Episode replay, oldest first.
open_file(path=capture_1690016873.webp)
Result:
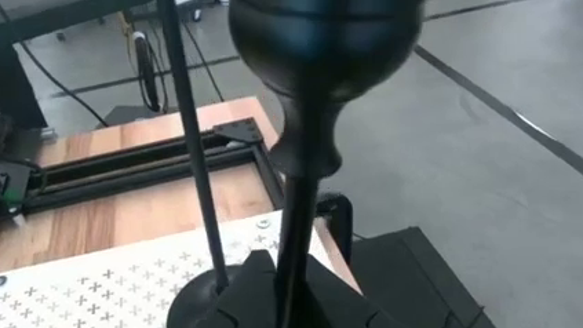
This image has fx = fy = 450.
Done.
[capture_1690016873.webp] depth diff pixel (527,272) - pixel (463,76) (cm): -95.4
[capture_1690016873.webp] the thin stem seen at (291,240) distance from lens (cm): 8.6
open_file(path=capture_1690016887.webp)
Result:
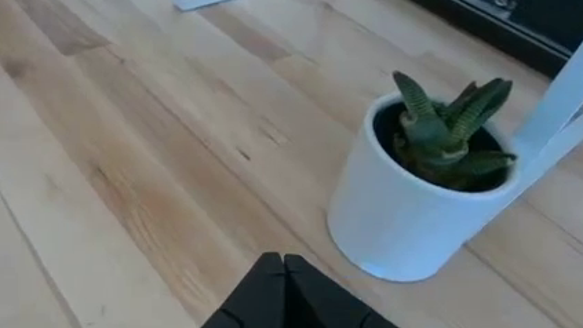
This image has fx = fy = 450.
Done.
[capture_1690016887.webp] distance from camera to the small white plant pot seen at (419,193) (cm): 19.1
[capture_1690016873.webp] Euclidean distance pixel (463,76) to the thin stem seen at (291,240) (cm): 250.2
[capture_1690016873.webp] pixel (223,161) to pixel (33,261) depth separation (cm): 11.4
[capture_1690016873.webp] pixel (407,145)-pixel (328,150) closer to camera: pixel (328,150)
